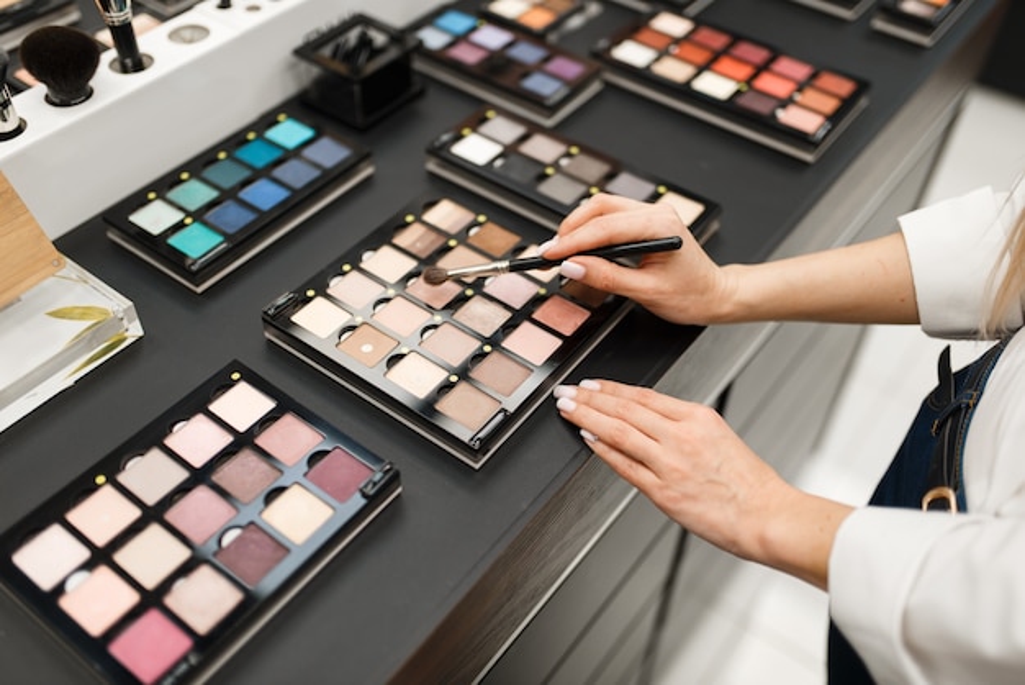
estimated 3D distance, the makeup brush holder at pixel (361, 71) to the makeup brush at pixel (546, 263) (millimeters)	222
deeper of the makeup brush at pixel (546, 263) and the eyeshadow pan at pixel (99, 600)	makeup brush
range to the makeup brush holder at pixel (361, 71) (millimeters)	1048
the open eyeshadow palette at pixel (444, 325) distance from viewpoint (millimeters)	932
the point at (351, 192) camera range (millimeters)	1031
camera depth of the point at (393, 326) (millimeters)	929
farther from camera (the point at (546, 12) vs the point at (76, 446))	point at (546, 12)
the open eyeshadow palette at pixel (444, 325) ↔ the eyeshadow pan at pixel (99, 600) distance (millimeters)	267
